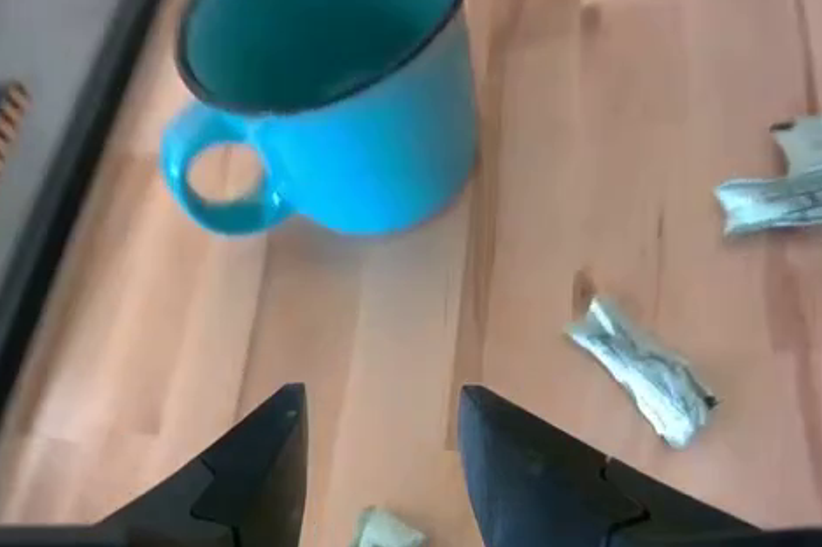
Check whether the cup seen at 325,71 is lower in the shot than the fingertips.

Nope.

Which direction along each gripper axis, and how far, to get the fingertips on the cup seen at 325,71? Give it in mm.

Move 14 mm to the left, 70 mm up and 186 mm forward.

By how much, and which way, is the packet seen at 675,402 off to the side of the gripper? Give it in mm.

Something like 106 mm to the right.

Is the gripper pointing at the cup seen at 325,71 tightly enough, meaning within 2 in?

Nope.

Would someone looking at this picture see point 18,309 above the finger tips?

Yep.

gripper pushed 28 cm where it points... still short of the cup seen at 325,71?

Nope.

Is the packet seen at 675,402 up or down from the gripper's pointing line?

Go down.

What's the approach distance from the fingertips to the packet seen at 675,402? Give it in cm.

About 7 cm, forward only.

